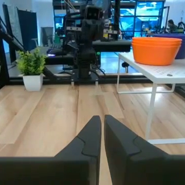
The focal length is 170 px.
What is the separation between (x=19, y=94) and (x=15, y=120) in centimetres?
20.2

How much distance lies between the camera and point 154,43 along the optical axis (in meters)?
0.385

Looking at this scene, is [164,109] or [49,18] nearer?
[164,109]

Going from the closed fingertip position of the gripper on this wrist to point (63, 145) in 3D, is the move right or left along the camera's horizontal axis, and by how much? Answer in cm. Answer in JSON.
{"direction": "left", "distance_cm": 7.0}

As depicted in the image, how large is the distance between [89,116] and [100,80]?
29.6 centimetres

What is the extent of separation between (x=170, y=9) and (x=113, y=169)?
5.022m

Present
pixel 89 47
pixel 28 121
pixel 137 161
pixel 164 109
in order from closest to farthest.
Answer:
pixel 137 161 < pixel 28 121 < pixel 164 109 < pixel 89 47

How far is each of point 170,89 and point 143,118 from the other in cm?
28.4

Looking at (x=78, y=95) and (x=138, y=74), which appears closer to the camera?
(x=78, y=95)

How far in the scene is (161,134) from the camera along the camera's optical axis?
0.404 m

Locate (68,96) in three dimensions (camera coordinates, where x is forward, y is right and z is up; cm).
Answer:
(62.0, -9.1, -1.5)

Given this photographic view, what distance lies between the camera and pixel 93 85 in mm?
738

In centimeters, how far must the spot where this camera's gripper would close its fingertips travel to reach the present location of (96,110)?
40.6

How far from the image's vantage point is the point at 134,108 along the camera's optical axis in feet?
1.755

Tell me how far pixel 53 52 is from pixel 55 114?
69.5 cm

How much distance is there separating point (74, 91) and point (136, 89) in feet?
0.826

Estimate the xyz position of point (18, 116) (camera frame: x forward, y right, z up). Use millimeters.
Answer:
(475, -213, -71)

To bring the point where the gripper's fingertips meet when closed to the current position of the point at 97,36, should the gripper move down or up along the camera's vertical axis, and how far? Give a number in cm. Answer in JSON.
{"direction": "up", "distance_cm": 20.5}

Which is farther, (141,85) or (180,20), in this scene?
(180,20)

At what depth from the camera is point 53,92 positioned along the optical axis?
652 millimetres

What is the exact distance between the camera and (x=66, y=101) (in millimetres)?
576

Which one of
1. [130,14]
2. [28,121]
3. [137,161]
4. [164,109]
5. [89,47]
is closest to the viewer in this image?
[137,161]

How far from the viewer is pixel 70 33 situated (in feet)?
1.853

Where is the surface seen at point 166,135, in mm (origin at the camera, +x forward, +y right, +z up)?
(404, 178, -103)

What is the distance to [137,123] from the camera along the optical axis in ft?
1.479

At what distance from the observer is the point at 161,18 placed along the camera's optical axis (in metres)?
4.274

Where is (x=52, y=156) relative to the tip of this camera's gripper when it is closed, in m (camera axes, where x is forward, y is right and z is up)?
(0.223, -0.088, -0.108)
